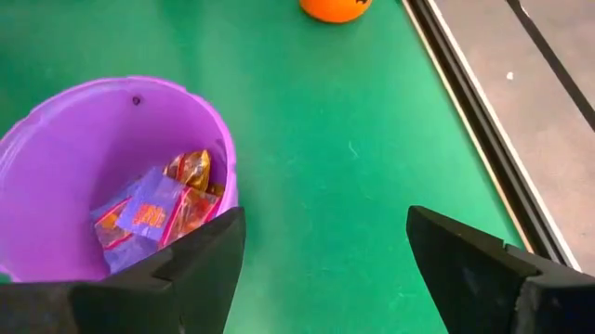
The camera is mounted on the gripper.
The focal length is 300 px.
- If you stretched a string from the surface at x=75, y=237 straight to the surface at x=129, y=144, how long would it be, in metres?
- 0.100 m
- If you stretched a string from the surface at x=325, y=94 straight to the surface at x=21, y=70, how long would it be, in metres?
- 0.414 m
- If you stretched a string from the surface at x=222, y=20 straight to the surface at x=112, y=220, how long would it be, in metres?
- 0.326 m
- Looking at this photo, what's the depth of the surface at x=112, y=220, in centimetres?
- 29.3 cm
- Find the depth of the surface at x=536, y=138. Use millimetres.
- 1438 mm
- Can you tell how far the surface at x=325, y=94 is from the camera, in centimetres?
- 41.6 cm
